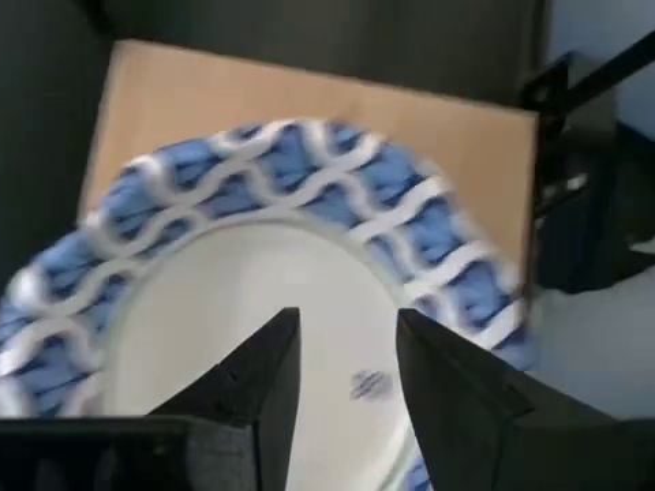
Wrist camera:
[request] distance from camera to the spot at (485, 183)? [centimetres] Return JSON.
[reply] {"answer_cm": 20.8}
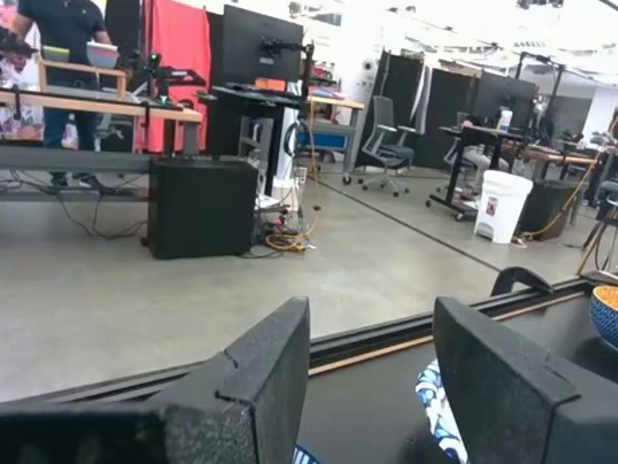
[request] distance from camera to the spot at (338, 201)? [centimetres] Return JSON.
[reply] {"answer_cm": 457.1}
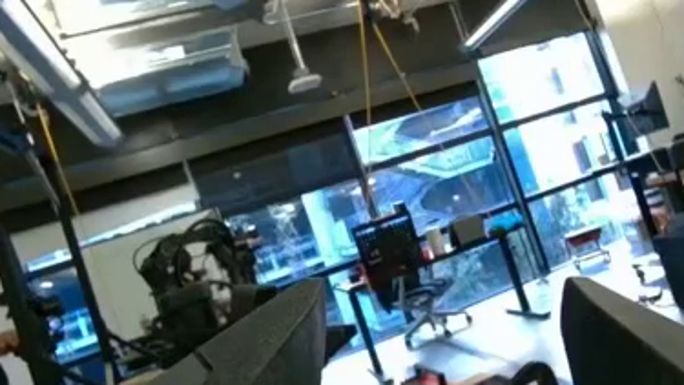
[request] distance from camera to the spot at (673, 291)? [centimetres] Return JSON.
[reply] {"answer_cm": 297.5}
